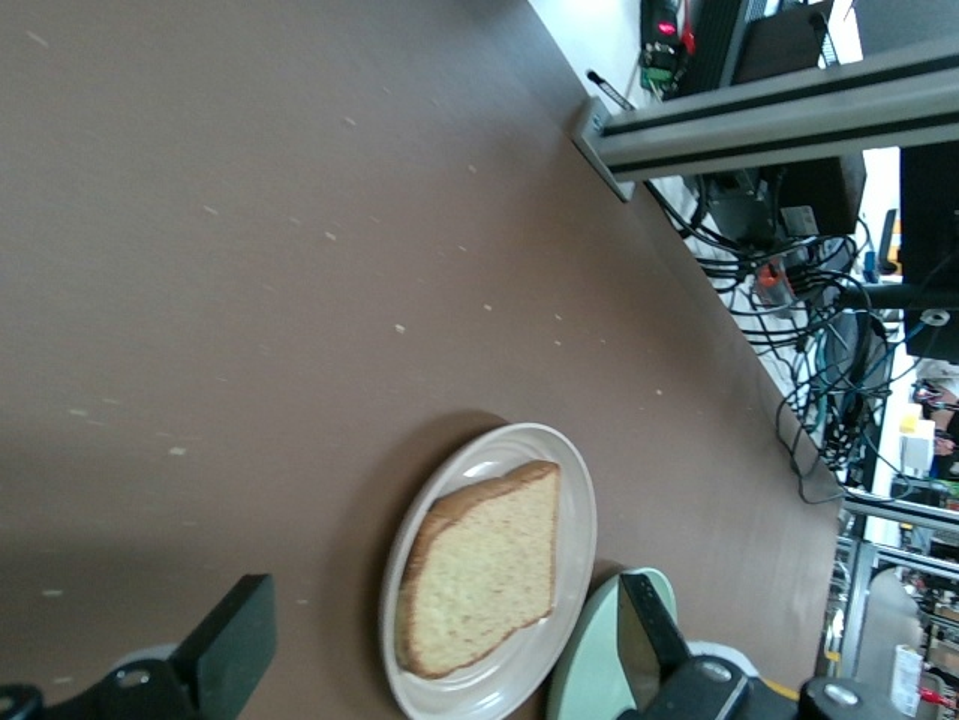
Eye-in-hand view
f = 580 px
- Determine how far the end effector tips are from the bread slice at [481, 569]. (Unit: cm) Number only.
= 20.6
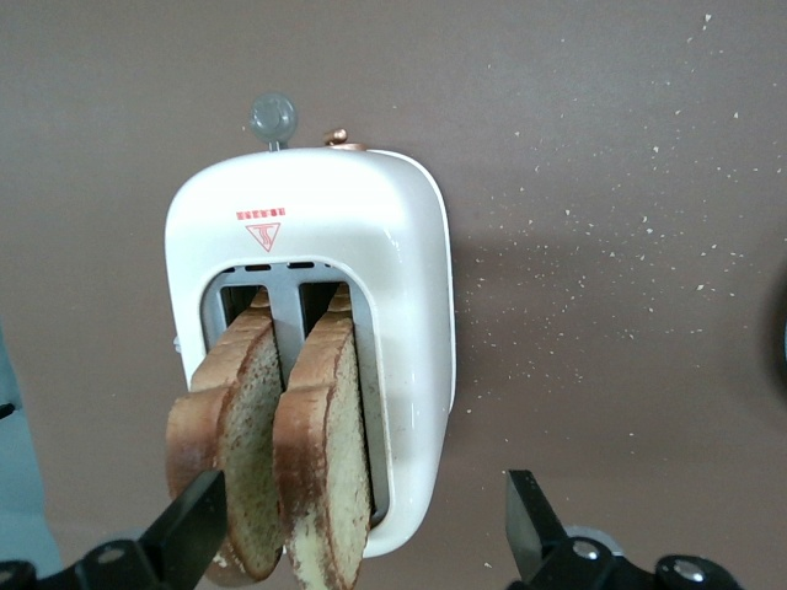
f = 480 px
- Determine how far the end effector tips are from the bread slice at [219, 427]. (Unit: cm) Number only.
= 6.0
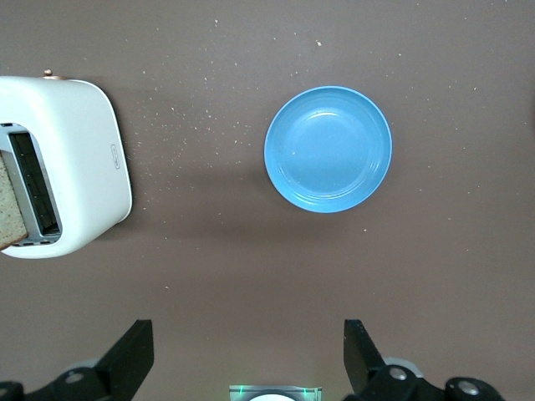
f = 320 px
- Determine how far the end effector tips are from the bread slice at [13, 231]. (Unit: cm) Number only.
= 37.2
